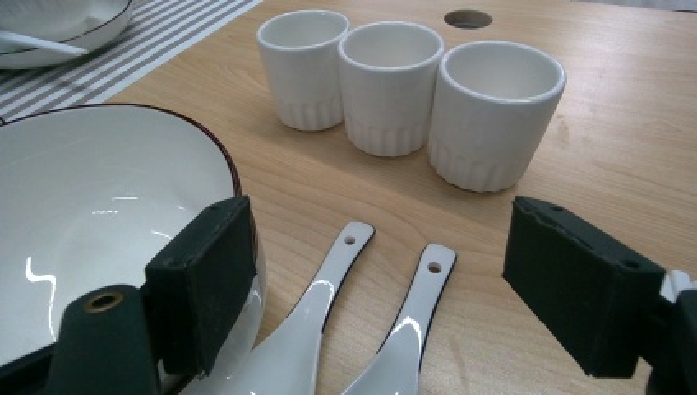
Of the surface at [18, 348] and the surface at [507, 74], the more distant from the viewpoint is the surface at [507, 74].
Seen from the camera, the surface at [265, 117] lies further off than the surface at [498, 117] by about 0.11 m.
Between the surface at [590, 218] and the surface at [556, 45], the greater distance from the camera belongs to the surface at [556, 45].
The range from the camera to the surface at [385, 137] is 0.23 m.
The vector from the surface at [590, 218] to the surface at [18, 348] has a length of 0.28 m.
